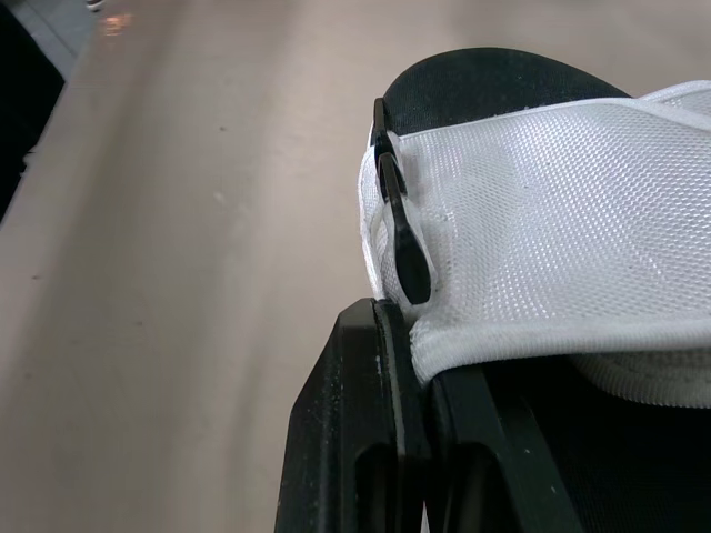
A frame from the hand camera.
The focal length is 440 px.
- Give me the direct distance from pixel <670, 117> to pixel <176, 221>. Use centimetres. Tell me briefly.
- Somewhere around 15.8 centimeters.
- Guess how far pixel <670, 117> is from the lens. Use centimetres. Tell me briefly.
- It's about 10.1 centimeters away.
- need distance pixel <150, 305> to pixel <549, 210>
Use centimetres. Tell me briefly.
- About 12.7 centimeters, straight-line.
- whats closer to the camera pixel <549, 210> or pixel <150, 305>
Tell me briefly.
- Closer: pixel <549, 210>
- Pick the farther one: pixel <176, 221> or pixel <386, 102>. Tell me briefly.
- My answer is pixel <176, 221>.
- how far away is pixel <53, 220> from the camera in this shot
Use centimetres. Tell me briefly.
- It's 17.5 centimeters away.
